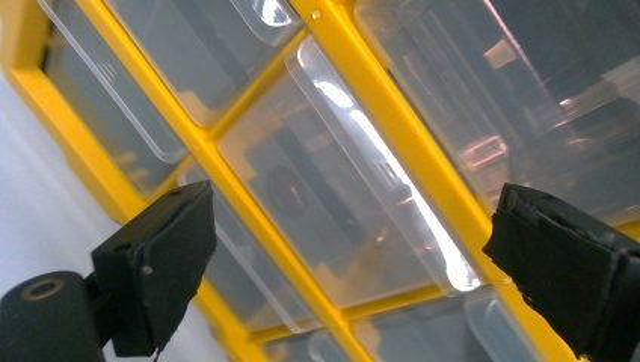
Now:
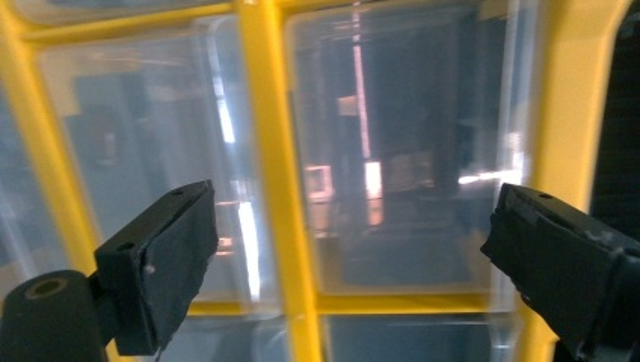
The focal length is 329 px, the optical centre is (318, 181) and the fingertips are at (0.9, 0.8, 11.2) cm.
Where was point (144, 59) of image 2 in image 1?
[282, 114]
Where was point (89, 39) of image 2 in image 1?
[238, 117]
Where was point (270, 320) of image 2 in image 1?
[473, 292]
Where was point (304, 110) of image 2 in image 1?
[412, 82]
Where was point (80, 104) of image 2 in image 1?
[256, 169]
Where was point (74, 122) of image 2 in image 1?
[257, 183]
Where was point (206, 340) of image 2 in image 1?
[431, 327]
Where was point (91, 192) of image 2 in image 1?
[290, 233]
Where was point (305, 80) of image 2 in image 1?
[395, 50]
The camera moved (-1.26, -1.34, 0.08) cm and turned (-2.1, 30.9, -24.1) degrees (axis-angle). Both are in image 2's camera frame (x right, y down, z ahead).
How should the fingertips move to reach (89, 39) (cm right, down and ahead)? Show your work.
Same point in image 1: (238, 117)
Lens distortion: small
Corrected for the turn = (238, 117) rotated by (2.1, -30.9, 24.1) degrees = (54, 0)
Parallax in y = 0 - 39 = -39 px
Pixels from centre = 0 - 181 = -181 px
Depth = (focal length * move down - pixels from centre * move ahead) / parallax = (329 * (-1.34) - (-181) * 0.08) / (-39) = (-440.86 - (-14.48)) / (-39) = -426.38 / (-39) = 10.9 cm
Right of the camera = (x - centre x) * depth / focal length = (89 - 318) * 10.9 / 329 = -7.6 cm
Down from the camera = (y - centre y) * depth / focal length = (39 - 181) * 10.9 / 329 = -4.7 cm
Offset = (right, down, depth) - fingertips = (-7.6, -4.7, 10.9) - (0.9, 0.8, 11.2) = (-8.5, -5.5, -0.3) cm
Is that point where the fingertips would close? no
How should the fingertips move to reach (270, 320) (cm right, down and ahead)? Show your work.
Same point in image 1: (473, 292)
Lens distortion: small
Corrected for the turn = (473, 292) rotated by (2.1, -30.9, 24.1) degrees = (238, 287)
Parallax in y = 287 - 320 = -33 px
Pixels from centre = 287 - 181 = 106 px
Depth = (focal length * move down - pixels from centre * move ahead) / parallax = (329 * (-1.34) - 106 * 0.08) / (-33) = (-440.86 - 8.48) / (-33) = -449.34 / (-33) = 13.6 cm
Right of the camera = (x - centre x) * depth / focal length = (270 - 318) * 13.6 / 329 = -2.0 cm
Down from the camera = (y - centre y) * depth / focal length = (320 - 181) * 13.6 / 329 = 5.7 cm
Offset = (right, down, depth) - fingertips = (-2.0, 5.7, 13.6) - (0.9, 0.8, 11.2) = (-2.9, 4.9, 2.4) cm
Is that point where the fingertips would close? no
